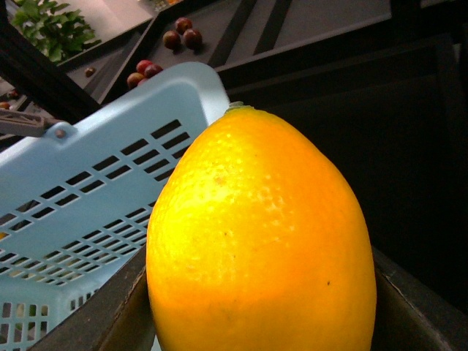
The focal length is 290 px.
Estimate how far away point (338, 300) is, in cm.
6.1
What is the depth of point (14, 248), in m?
0.297
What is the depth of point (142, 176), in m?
0.266
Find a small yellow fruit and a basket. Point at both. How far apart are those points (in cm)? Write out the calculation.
Small yellow fruit: pixel (260, 263), depth ≈ 5.9 cm
Basket: pixel (82, 186), depth ≈ 25.5 cm
Offset in the image plane ≈ 14.0 cm
Depth offset = 25.5 - 5.9 = 19.6 cm
Total distance = sqrt(offset in the image plane^2 + depth offset^2) = sqrt(14.0^2 + 19.6^2) = 24.1 cm
